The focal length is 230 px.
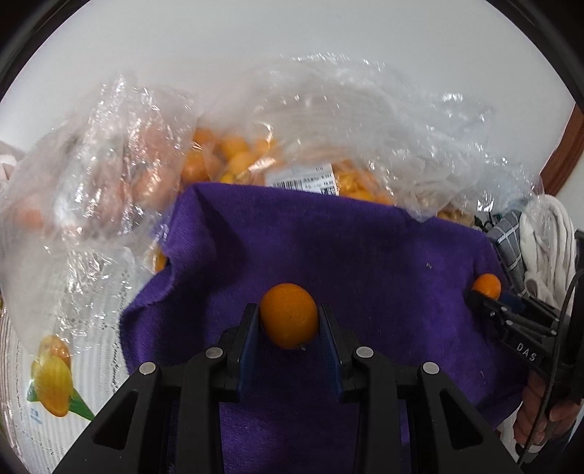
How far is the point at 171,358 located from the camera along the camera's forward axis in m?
0.091

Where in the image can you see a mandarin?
(486, 286)

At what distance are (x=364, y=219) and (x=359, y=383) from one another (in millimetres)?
135

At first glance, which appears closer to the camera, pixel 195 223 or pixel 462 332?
pixel 195 223

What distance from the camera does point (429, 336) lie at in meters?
0.147

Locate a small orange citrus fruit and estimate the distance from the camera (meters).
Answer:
[289, 315], 0.109 meters

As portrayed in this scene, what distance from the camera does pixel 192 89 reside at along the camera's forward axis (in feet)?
0.525

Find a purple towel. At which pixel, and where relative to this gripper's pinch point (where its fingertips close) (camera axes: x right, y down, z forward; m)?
(329, 248), offset (0.031, -0.039, 0.042)

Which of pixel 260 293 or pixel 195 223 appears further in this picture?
pixel 260 293

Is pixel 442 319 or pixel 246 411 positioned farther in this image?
pixel 442 319

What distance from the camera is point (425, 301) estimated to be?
0.166 metres

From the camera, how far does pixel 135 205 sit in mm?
124

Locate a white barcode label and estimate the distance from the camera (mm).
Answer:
(305, 181), 173 mm

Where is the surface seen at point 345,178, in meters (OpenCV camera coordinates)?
(0.047, -0.064, 0.179)

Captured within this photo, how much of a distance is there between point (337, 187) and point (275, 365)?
0.140 meters

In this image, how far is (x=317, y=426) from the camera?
0.332 ft

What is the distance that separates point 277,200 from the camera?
0.155 meters

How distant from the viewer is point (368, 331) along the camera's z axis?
0.466ft

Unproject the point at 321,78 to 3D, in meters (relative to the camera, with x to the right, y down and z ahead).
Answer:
(0.029, -0.159, 0.157)

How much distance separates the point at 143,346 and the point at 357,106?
0.240 meters

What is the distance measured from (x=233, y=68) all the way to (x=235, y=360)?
23.2 centimetres
